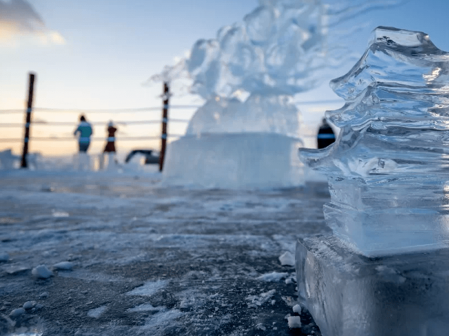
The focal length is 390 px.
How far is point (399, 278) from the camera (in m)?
1.009
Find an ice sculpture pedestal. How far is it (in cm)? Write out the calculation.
Position in the image: (234, 161)
Opposite edges: (166, 163), (299, 160)
Apparent span = √((299 - 166)² + (163 - 160)²) = 133 px
Physical span ≈ 123.4 cm
Depth = focal length × physical span / apparent span = 390 × 123.4 / 133 = 361.8 cm
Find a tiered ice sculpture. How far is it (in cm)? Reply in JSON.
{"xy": [259, 70], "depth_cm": 377.6}
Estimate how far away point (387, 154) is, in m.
1.055
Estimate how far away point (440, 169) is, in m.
1.089
